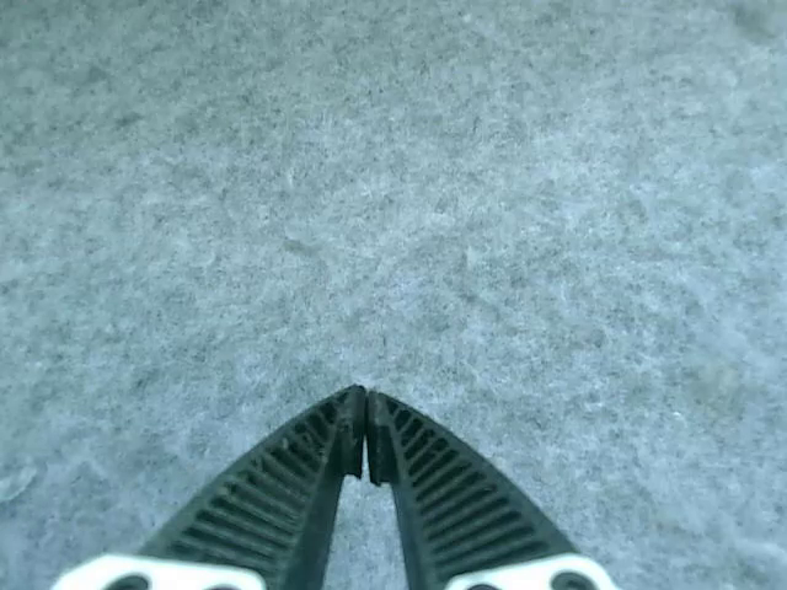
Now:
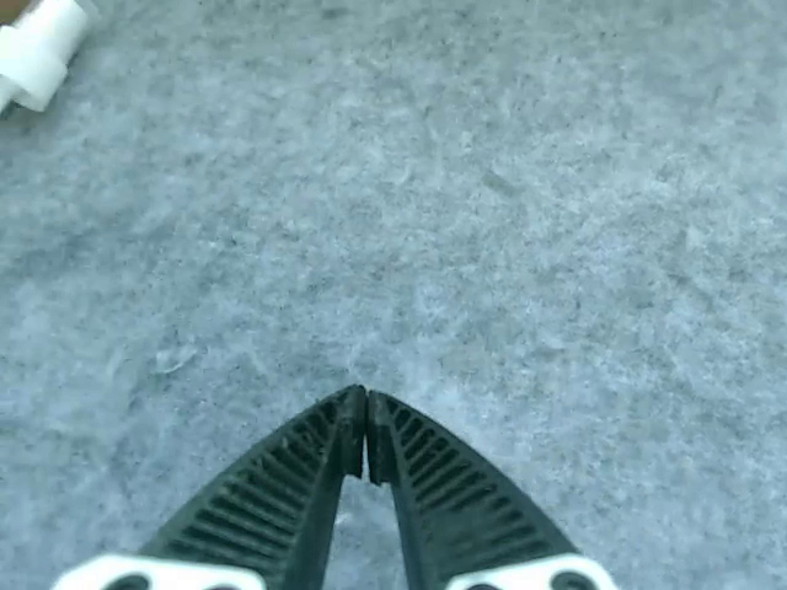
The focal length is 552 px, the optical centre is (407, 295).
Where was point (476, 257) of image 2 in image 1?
[288, 318]
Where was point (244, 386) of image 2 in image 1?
[87, 495]
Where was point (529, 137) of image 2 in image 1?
[319, 198]
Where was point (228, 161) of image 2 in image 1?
[43, 280]
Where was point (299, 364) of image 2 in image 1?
[136, 460]
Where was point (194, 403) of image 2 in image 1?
[42, 522]
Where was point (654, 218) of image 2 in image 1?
[438, 247]
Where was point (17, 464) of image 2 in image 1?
out of view
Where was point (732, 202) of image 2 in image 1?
[501, 218]
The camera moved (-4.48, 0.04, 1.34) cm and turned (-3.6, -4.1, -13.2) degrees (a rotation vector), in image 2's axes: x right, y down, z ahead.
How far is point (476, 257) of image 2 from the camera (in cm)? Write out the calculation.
Same point in image 1: (288, 318)
Lens distortion: small
Without the rotation = (288, 318) rotated by (3.6, 4.1, 13.2) degrees = (330, 261)
Parallax in x = 330 - 476 = -146 px
Pixels from centre = 330 - 407 = -77 px
Depth = (focal length * move right - pixels from centre * move ahead) / parallax = (552 * (-4.48) - (-77) * 1.34) / (-146) = (-2472.96 - (-103.18)) / (-146) = -2369.78 / (-146) = 16.2 cm
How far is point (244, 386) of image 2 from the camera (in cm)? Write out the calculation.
Same point in image 1: (87, 495)
Lens distortion: small
Without the rotation = (87, 495) rotated by (3.6, 4.1, 13.2) degrees = (111, 381)
Parallax in x = 111 - 244 = -133 px
Pixels from centre = 111 - 407 = -296 px
Depth = (focal length * move right - pixels from centre * move ahead) / parallax = (552 * (-4.48) - (-296) * 1.34) / (-133) = (-2472.96 - (-396.64)) / (-133) = -2076.32 / (-133) = 15.6 cm
